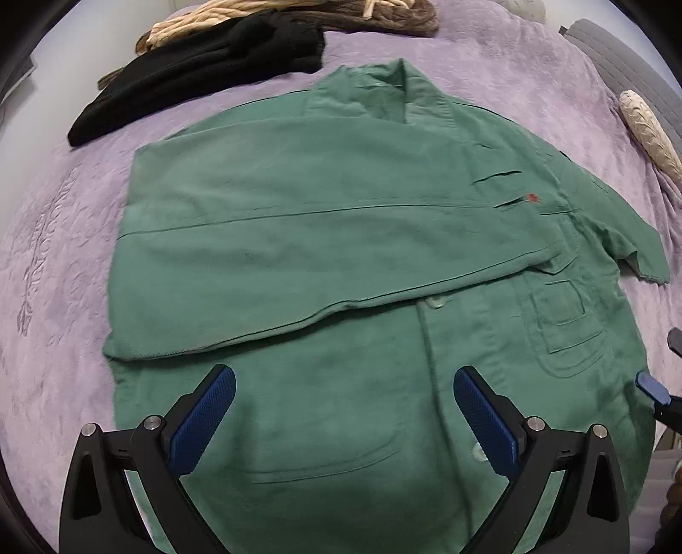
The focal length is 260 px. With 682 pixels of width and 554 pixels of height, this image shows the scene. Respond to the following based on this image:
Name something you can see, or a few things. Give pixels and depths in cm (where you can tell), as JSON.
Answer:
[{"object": "green button-up shirt", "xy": [341, 264], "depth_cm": 13.9}, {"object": "black garment", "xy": [200, 72]}, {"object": "lilac bedspread", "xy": [56, 255]}, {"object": "beige-brown knit", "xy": [348, 18]}]

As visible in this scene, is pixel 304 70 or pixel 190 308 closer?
pixel 190 308

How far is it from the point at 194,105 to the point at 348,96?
0.188 meters

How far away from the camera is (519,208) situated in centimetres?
17.5

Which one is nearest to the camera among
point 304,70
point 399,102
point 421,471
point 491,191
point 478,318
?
point 421,471

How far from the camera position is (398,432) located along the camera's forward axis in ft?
0.400

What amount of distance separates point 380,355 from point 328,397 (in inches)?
1.38

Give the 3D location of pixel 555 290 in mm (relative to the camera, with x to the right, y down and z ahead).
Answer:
(163, 1, 153)

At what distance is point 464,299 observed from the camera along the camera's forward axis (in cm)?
14.3

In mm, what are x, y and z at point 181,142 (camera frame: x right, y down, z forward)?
(-131, -120, 161)

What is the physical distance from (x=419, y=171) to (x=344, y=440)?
0.599ft

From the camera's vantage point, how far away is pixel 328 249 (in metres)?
0.142

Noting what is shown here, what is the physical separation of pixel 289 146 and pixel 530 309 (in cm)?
20.7

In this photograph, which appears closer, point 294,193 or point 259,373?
point 259,373

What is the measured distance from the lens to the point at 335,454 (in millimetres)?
116

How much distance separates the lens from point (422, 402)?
5.05 inches

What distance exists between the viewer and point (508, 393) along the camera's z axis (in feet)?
0.430

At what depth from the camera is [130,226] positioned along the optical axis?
13.6cm
